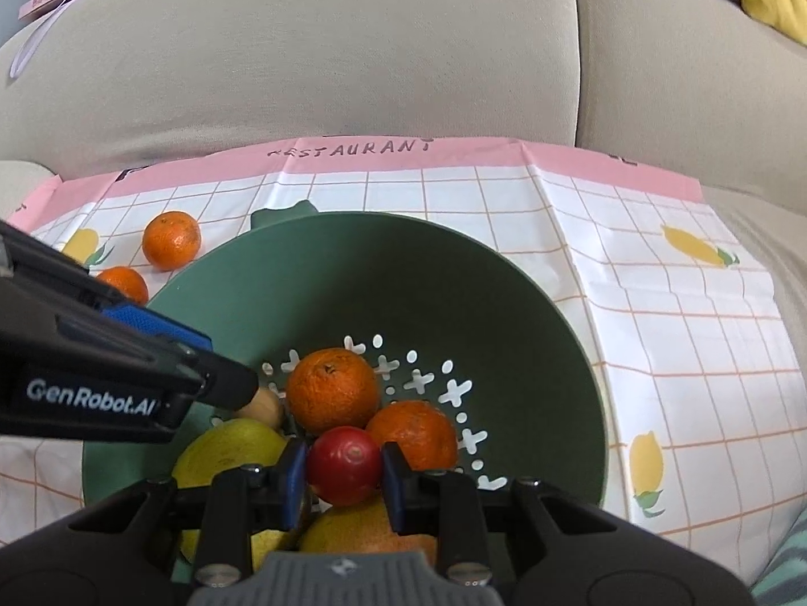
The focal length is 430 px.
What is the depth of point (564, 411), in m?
0.15
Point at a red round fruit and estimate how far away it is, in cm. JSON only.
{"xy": [343, 459], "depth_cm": 13.4}
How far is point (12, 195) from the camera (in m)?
0.47
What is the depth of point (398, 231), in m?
0.19
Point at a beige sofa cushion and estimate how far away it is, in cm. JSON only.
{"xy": [166, 63], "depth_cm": 40.9}
